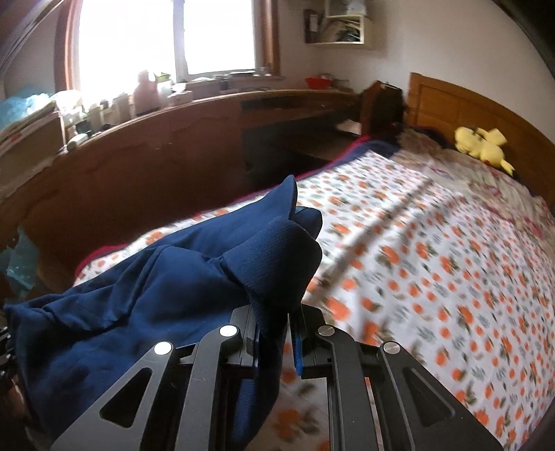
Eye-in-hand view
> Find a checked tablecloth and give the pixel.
not visible
> Locate a bed with one point.
(433, 243)
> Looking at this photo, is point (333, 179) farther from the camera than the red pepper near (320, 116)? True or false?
not visible
> Point (204, 214) is how far from the camera? No need to be exact. Say it as you would aloud.
forty-eight centimetres
